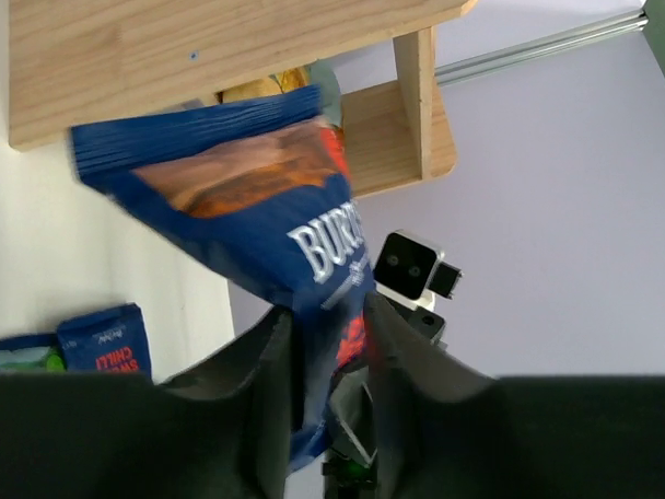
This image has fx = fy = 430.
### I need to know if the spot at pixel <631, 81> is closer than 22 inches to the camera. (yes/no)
no

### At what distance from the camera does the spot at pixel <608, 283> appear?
30.8 inches

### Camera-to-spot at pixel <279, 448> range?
3.6 inches

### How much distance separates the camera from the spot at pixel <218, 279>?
32.4 inches

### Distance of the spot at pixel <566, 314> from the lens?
31.0 inches

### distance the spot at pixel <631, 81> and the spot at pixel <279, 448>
40.8 inches

